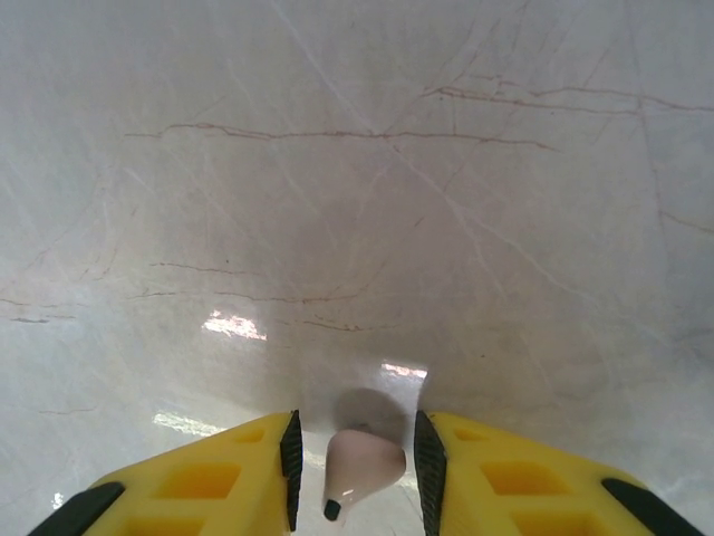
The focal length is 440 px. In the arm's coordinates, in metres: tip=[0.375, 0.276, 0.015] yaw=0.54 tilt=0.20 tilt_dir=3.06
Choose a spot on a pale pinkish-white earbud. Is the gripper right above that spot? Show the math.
Pale pinkish-white earbud: at (363, 463)
Spot straight below the gripper: (358, 435)
Error right in the picture ≈ 0.002 m
Error up in the picture ≈ 0.000 m
Picture right, in the arm's axes = (cos(yaw), sin(yaw)) = (cos(0.54), sin(0.54)) = (0.858, 0.514)
Picture up, in the arm's axes = (-sin(yaw), cos(yaw)) = (-0.514, 0.858)
Move = error right × picture right + error up × picture up = 0.002 × (0.858, 0.514) + 0.000 × (-0.514, 0.858) = (0.002, 0.001) m
Target = tip + move = (0.375, 0.276) + (0.002, 0.001) = (0.377, 0.277) m
Distance to move = √(0.002² + 0.001²) = 0.002 m
Lined up (within 0.02 m)? 0.002 < 0.02, so yes
